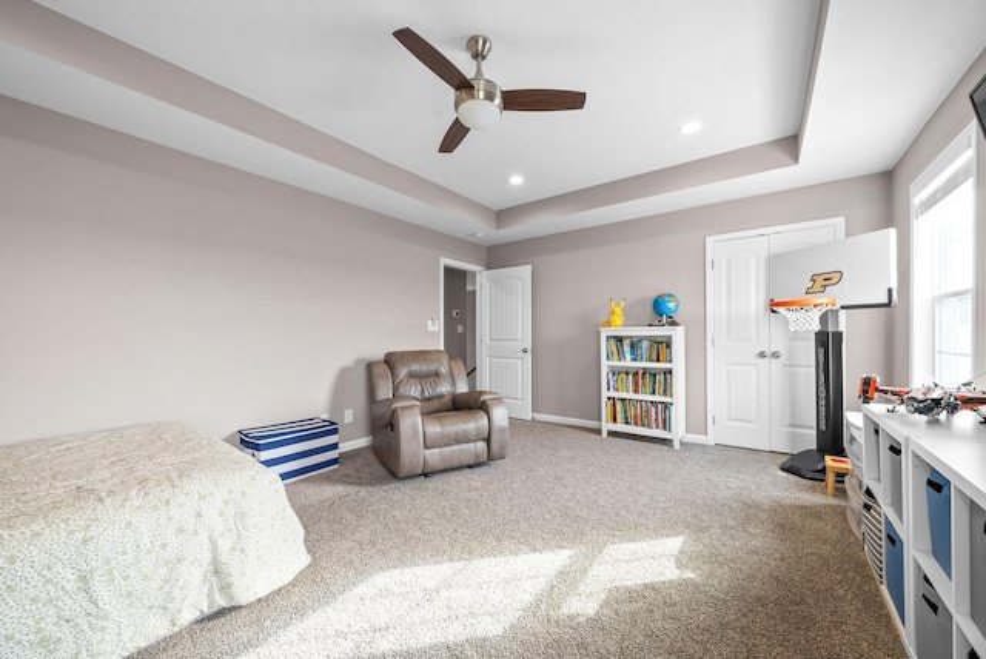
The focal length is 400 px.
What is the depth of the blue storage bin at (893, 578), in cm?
146.7
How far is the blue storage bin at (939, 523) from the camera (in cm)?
110.8
